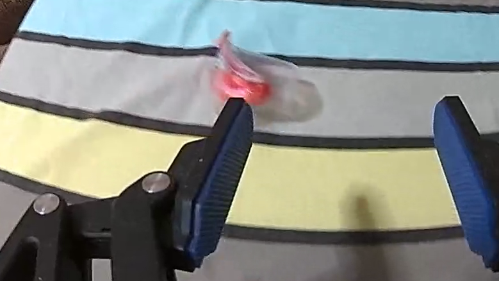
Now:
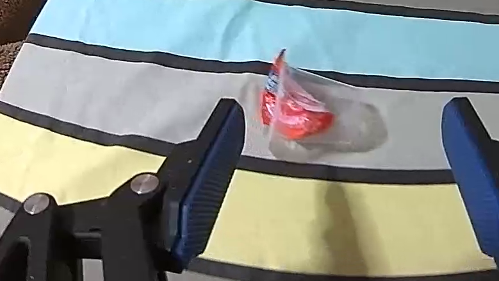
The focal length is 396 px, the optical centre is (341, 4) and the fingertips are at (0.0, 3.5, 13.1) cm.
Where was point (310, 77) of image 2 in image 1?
[256, 59]
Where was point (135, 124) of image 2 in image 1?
[108, 101]
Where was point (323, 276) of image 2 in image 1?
[276, 230]
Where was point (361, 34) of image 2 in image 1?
[303, 22]
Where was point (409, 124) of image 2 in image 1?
[344, 98]
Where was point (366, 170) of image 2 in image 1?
[304, 137]
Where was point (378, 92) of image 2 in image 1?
[316, 70]
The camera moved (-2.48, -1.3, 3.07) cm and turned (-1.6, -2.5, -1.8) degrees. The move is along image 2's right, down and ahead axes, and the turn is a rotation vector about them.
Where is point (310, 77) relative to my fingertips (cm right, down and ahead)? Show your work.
Same point in image 1: (256, 59)
Lens distortion: small
With the camera's turn undone = (256, 59) rotated by (1.6, 2.5, 1.8) degrees = (273, 45)
Disparity in x = 273 − 310 = -37 px
Pixels from centre = 273 − 341 = -68 px
Depth = (focal length × move right − pixels from centre × move ahead) / disparity = (396 × (-2.48) − (-68) × 3.07) / (-37) = (-982.08 − (-208.76)) / (-37) = -773.32 / (-37) = 20.9 cm
Right of the camera = (x − centre x) × depth / focal length = (310 − 341) × 20.9 / 396 = -1.6 cm
Down from the camera = (y − centre y) × depth / focal length = (77 − 4) × 20.9 / 396 = 3.9 cm
From the fingertips = (right, down, depth) − fingertips = (-1.6, 3.9, 20.9) − (0.0, 3.5, 13.1) = (-1.6, 0.4, 7.8) cm
Is that point where the fingertips would close? no
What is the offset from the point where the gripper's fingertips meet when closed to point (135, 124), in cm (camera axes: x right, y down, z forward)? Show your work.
Same point in image 1: (108, 101)
Lens distortion: large, but it mostly cancels out here
With the camera's turn undone = (108, 101) rotated by (1.6, 2.5, 1.8) degrees = (129, 80)
Disparity in y = 80 − 124 = -44 px
Pixels from centre = 80 − 4 = 76 px
Depth = (focal length × move down − pixels from centre × move ahead) / disparity = (396 × (-1.3) − 76 × 3.07) / (-44) = (-514.8 − 233.32) / (-44) = -748.12 / (-44) = 17.0 cm
Right of the camera ≈ -10.1 cm
Down from the camera ≈ 5.9 cm
From the fingertips = (right, down, depth) − fingertips = (-10.1, 5.9, 17.0) − (0.0, 3.5, 13.1) = (-10.1, 2.4, 3.9) cm
Is that point where the fingertips would close? no
